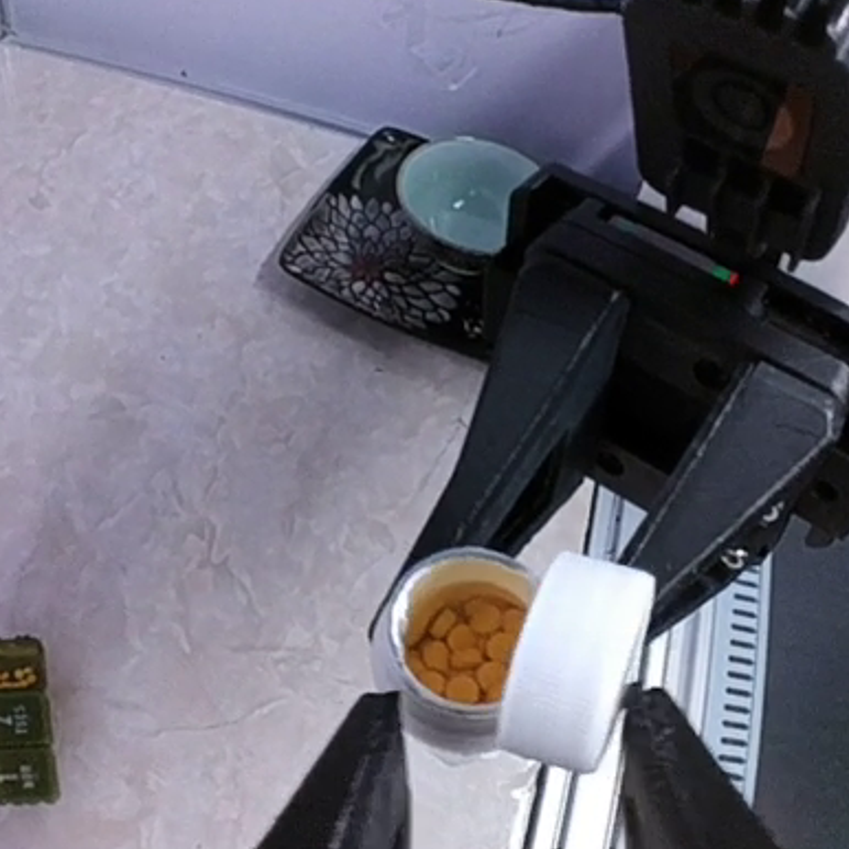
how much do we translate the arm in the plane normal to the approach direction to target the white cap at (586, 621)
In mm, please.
right 8, up 19
